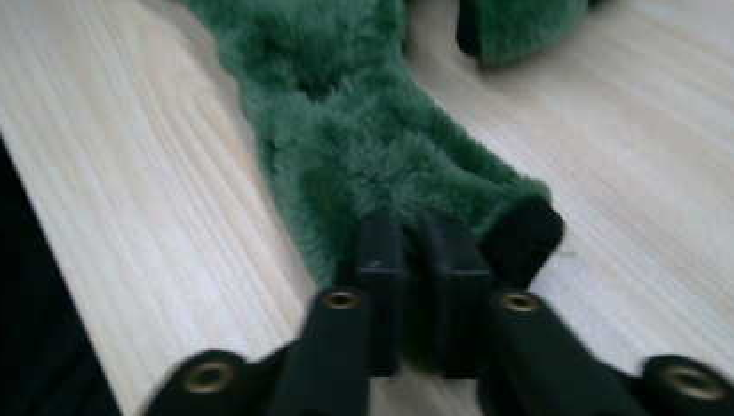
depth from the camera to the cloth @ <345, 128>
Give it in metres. about 0.110 m
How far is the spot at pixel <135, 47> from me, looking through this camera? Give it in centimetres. about 16.7 cm
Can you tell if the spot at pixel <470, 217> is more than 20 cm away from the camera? no
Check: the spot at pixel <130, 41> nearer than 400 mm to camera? yes
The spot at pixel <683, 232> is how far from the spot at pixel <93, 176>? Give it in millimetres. about 199 mm
